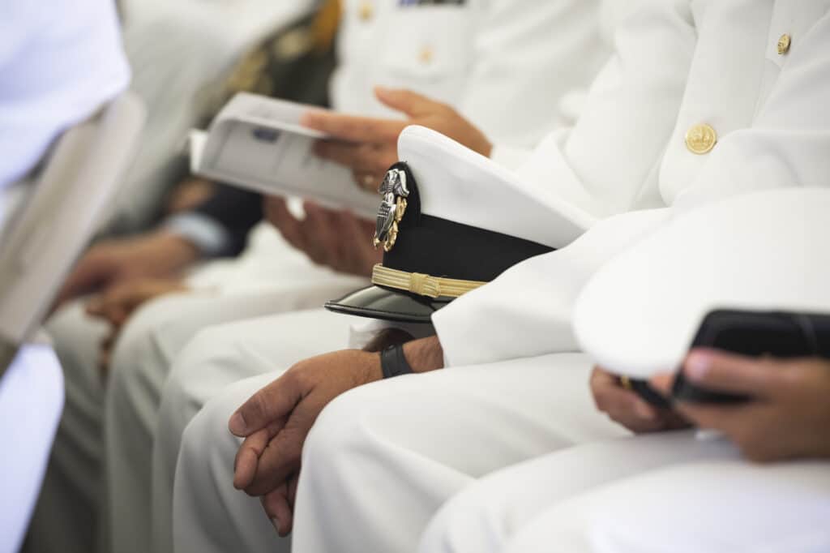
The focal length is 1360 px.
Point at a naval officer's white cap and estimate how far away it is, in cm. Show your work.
Position in the image: (453, 229)
Edge pixels: (326, 306), (543, 186)
Size in pixels = sqrt((543 - 326)^2 + (306 - 186)^2) = 248 px
True size: about 17.9 cm
Distance = focal length * true size / size in pixels = 1360 * 17.9 / 248 = 98.2 cm
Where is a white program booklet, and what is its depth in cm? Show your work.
Position in the image: (274, 156)
Edge pixels: (194, 130), (378, 200)
Size in pixels = sqrt((378 - 194)^2 + (200 - 130)^2) = 197 px
True size: about 18.0 cm
Distance = focal length * true size / size in pixels = 1360 * 18.0 / 197 = 124.3 cm
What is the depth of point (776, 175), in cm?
85.5
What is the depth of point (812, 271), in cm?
76.0
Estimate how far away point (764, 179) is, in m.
0.86
